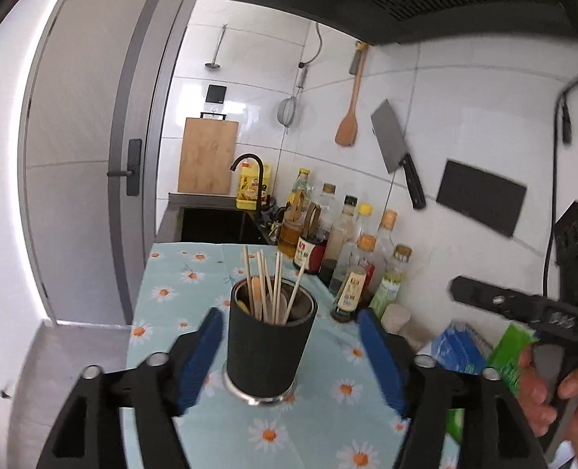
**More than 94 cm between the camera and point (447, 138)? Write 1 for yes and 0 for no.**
0

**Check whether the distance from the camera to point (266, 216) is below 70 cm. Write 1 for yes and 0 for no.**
0

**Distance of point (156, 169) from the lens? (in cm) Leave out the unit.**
104.7

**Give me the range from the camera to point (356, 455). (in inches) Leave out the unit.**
8.9

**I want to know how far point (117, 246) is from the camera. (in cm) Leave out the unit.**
111.0

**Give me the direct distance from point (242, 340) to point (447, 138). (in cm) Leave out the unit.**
49.6

